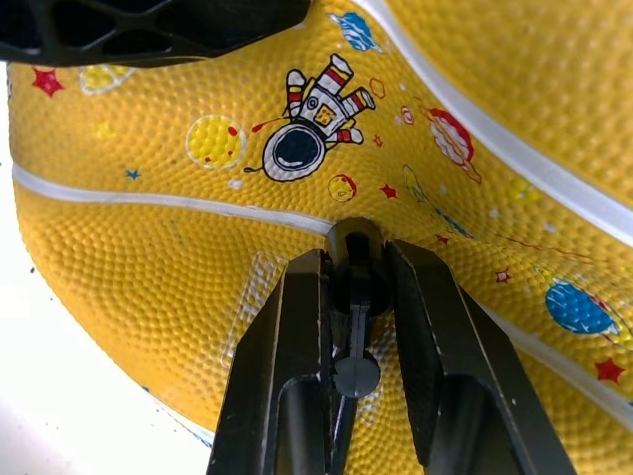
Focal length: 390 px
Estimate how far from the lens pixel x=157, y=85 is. The distance between the lens and pixel x=157, y=85 is 76 mm.
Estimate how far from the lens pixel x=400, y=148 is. The distance between the lens and pixel x=400, y=148 is 87 mm.
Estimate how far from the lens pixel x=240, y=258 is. The distance between the lens and pixel x=240, y=258 is 101 mm.
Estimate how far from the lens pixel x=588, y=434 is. The distance between the lens and pixel x=588, y=434 is 74 mm.
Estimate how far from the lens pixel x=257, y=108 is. The distance between the lens and pixel x=257, y=108 is 84 mm.
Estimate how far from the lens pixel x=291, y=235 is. The distance between the lens and pixel x=291, y=235 is 105 mm.
